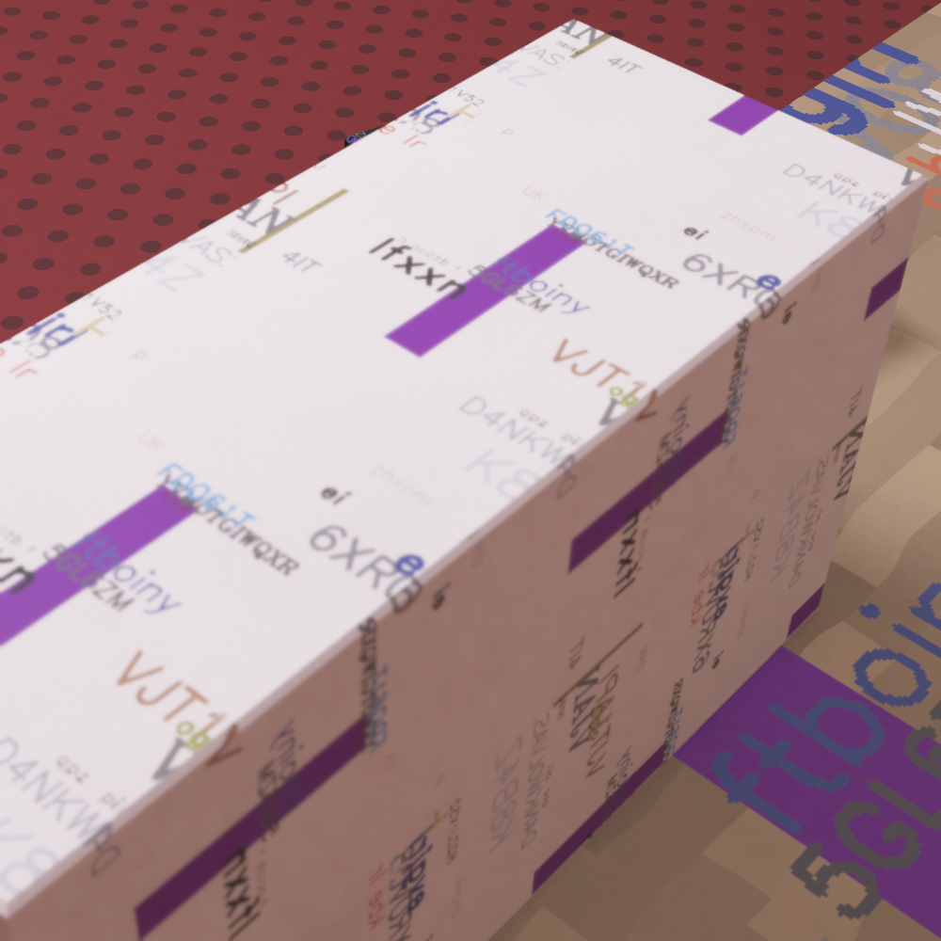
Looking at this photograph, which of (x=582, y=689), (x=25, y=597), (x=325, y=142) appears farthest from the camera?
(x=325, y=142)

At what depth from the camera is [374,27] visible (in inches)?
18.13

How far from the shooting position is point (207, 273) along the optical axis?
0.748ft

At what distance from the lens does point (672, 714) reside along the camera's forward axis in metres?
0.278

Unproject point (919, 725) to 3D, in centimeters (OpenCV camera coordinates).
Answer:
(7.5, 4.3, 29.6)

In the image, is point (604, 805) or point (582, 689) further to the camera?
point (604, 805)

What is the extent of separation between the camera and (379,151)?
25.0 centimetres

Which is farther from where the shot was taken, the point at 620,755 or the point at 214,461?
the point at 620,755

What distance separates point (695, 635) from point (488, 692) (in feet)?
0.198

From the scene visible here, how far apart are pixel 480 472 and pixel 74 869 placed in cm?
6.6

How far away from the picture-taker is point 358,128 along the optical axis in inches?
16.73

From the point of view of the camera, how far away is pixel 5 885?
0.160m

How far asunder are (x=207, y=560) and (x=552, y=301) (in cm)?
6.2

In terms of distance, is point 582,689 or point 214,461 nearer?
point 214,461

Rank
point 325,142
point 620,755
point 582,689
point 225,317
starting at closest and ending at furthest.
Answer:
point 225,317 < point 582,689 < point 620,755 < point 325,142

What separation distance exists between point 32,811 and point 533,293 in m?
0.096

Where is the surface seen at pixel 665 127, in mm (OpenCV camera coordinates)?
(29, -50, 258)

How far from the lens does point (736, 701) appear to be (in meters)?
0.298

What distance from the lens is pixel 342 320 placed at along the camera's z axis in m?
0.222

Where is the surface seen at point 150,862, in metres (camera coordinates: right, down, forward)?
(-0.031, 0.038, 0.173)

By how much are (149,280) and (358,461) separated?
1.71 inches

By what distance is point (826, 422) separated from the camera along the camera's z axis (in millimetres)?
269

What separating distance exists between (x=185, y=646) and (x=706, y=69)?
31.0 centimetres
